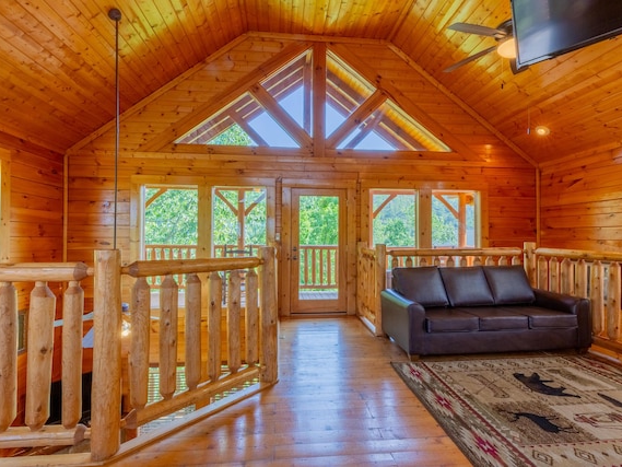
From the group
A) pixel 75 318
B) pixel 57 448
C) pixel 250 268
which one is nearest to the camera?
pixel 75 318

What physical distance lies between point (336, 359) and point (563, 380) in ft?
6.04

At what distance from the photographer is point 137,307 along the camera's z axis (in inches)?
73.5

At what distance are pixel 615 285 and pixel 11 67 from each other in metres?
6.08

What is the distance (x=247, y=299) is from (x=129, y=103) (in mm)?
3884

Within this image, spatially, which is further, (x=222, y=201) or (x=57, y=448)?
(x=222, y=201)

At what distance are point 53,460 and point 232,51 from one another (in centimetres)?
515

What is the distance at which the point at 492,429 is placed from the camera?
6.59 ft

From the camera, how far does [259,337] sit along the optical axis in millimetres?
2737

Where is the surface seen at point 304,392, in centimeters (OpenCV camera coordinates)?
(-5, 119, 253)

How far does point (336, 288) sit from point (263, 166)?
7.43 ft

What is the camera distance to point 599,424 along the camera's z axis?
204cm

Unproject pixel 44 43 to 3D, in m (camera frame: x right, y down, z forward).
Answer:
(-2.52, -1.80, 3.20)

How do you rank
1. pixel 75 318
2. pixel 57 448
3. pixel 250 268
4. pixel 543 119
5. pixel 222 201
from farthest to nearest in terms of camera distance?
pixel 222 201, pixel 543 119, pixel 57 448, pixel 250 268, pixel 75 318

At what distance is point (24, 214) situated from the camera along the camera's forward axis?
414cm

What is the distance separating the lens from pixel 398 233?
23.9 ft

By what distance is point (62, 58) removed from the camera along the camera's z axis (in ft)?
11.4

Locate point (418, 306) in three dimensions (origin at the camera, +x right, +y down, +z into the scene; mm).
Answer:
(997, 681, 3137)

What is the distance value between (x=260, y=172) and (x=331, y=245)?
5.16 feet

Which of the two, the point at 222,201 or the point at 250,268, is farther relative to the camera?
the point at 222,201

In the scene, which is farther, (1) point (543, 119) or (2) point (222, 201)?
(2) point (222, 201)

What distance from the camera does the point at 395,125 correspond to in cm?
541

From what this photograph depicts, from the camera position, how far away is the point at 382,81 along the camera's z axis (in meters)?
5.31
